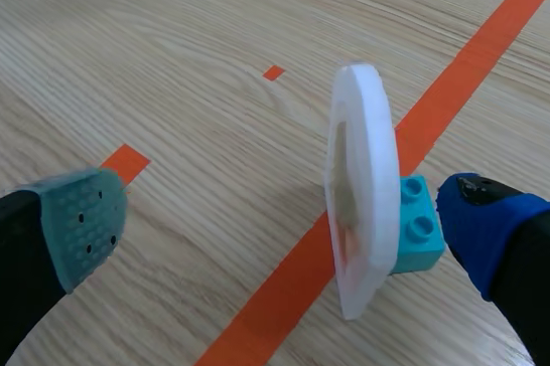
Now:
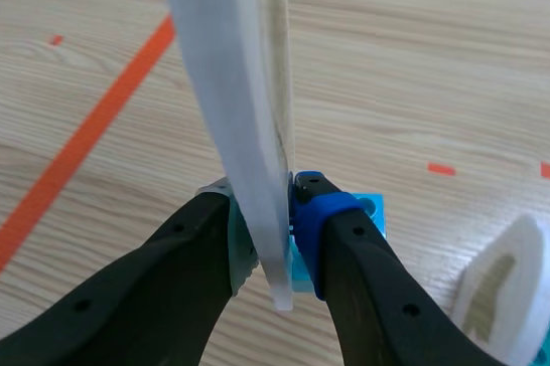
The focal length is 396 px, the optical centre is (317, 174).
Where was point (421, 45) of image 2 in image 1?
out of view
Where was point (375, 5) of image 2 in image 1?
out of view
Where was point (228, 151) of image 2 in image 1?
moved
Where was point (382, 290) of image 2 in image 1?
on the gripper
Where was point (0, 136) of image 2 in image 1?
[179, 214]
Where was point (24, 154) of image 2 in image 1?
[209, 263]
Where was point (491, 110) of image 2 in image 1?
out of view
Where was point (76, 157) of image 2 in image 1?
[289, 301]
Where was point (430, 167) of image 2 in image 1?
out of view
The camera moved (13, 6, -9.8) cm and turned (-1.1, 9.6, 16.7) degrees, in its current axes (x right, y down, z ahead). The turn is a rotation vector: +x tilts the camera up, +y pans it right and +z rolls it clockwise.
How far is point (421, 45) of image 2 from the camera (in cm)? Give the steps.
Match in image 1: out of view, so can't triangulate
Estimated depth ≈ 27.8 cm
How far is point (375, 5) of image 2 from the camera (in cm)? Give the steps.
Match in image 1: out of view, so can't triangulate
Estimated depth ≈ 30.3 cm
